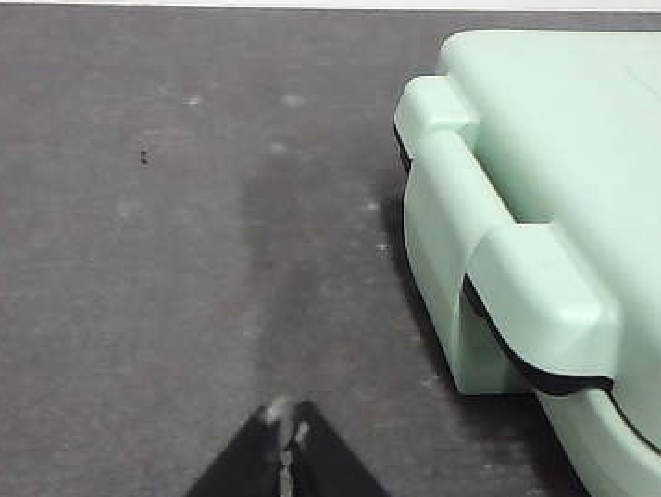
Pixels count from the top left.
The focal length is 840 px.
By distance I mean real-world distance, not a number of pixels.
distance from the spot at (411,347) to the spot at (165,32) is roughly 0.395 meters
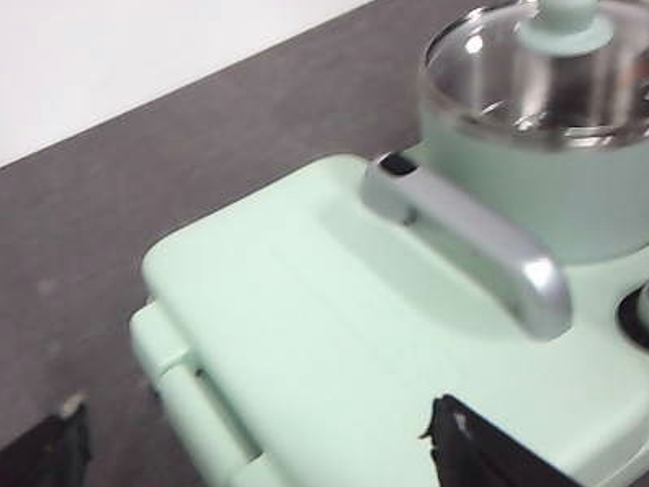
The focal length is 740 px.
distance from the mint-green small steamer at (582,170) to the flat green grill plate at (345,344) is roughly 0.150 meters
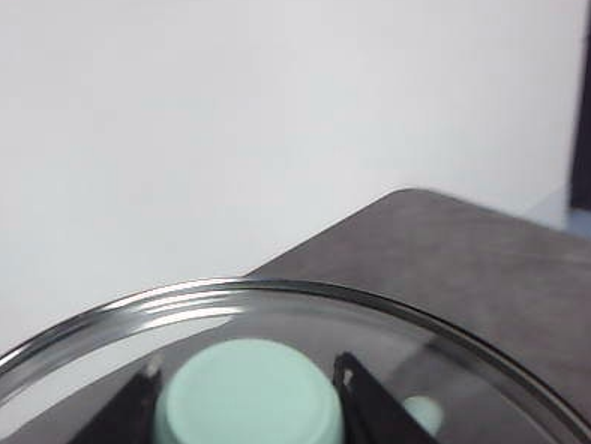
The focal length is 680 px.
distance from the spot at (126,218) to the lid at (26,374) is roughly 0.598 meters
